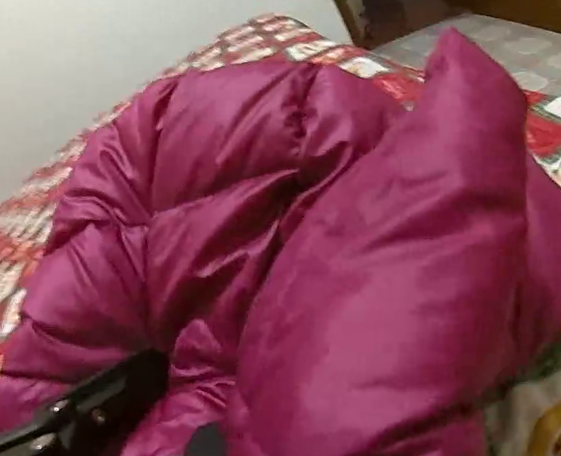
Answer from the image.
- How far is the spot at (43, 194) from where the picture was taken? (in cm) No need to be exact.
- Around 86 cm.
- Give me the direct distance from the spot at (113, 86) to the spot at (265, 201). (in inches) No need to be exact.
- I'd say 83 in.
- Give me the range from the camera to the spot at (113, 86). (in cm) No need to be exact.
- It's about 192 cm away.
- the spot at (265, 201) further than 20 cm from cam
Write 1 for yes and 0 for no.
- 0
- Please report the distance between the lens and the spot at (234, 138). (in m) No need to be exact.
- Estimated at 0.12 m.
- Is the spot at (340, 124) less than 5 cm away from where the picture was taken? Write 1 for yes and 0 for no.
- 0
